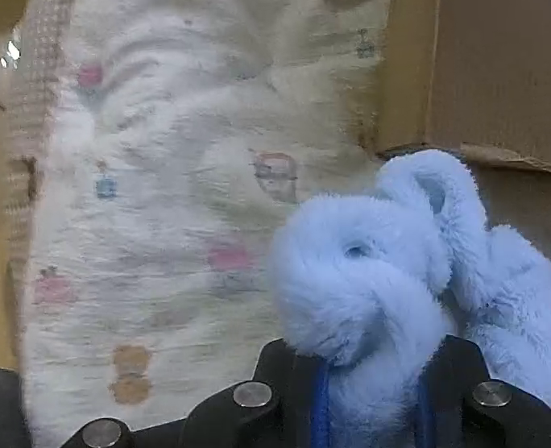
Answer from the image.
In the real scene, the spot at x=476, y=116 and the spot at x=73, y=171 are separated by 21cm, point to point.
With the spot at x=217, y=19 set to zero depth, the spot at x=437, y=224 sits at -15cm.
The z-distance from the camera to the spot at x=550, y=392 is 11cm.
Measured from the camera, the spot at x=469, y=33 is 25cm away.
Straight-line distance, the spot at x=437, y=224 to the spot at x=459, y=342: 4cm.
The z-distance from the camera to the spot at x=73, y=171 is 24cm.
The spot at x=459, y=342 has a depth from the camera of 10cm.
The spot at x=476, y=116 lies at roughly 25cm from the camera.
